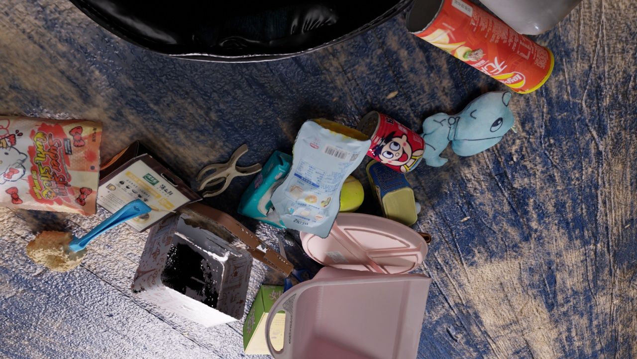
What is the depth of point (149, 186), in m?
0.646
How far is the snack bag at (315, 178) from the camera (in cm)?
67.8
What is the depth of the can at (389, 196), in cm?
76.5
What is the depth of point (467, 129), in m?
0.706
